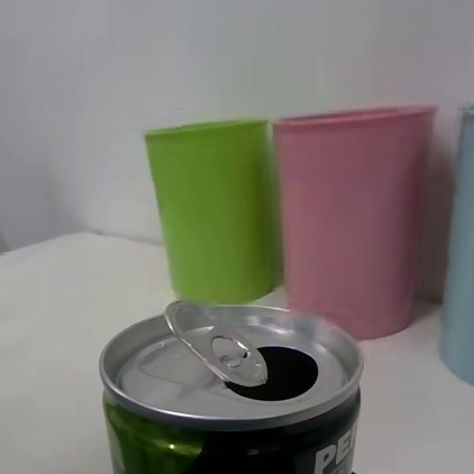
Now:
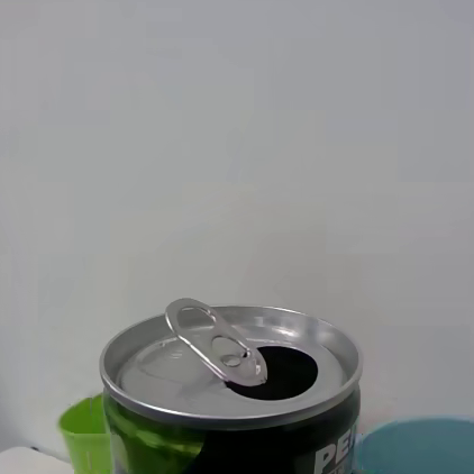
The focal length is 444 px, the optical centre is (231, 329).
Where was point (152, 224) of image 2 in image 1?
out of view
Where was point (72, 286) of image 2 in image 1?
[153, 22]
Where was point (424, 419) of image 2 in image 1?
out of view
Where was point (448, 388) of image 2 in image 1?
out of view
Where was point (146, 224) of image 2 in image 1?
out of view
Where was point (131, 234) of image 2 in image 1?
out of view
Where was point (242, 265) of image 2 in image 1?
out of view
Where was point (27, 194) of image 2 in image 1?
out of view
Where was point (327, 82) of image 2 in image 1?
out of view
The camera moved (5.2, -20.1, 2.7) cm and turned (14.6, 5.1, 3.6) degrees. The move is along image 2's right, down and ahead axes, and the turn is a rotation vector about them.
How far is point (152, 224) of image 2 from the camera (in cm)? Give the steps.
Same point in image 1: out of view, so can't triangulate
Estimated depth ≈ 56.1 cm
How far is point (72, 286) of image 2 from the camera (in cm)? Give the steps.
Same point in image 1: (153, 22)
Lens distortion: too large to triangulate
Estimated depth ≈ 69.0 cm
